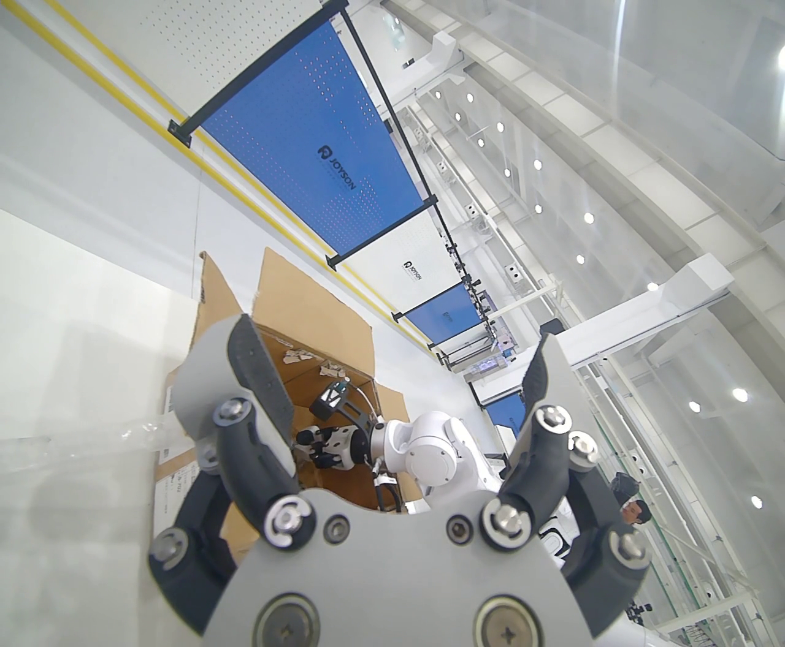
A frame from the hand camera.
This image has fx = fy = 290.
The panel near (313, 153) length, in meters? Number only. 1.369
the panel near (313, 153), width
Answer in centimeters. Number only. 90.4
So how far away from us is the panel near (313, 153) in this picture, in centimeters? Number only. 195.3
